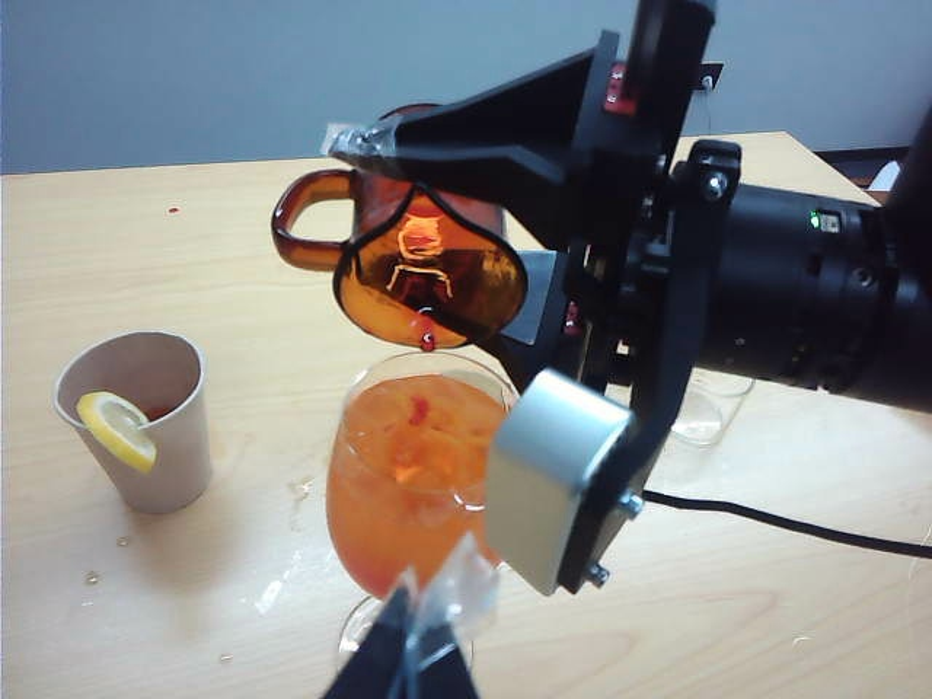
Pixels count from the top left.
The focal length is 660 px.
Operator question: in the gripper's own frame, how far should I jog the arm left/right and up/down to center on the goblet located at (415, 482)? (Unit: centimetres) 1.3 cm left, then 6.7 cm down.
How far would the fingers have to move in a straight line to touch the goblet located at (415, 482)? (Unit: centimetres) About 12.8 cm.
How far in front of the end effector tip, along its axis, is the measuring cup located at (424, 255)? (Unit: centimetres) About 13.3 cm.
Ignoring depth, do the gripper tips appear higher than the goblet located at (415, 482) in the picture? No.
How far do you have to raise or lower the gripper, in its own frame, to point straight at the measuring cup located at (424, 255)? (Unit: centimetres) 0.4 cm up.
